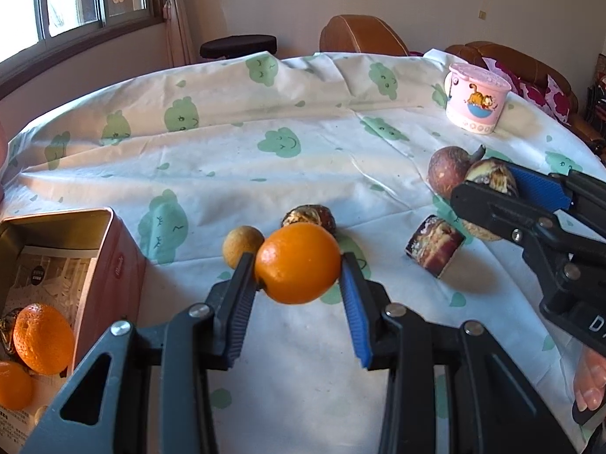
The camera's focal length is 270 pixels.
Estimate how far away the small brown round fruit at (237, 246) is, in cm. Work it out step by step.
Physical size ≈ 2.7 cm
Endpoints: (223, 257), (259, 230)
Apparent size = √((259 − 223)² + (257 − 230)²) = 45 px
Depth = focal length × physical size / apparent size = 270 × 2.7 / 45 = 16.2 cm
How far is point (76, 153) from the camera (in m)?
0.25
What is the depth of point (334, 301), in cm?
14.6
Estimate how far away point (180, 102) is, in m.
0.30
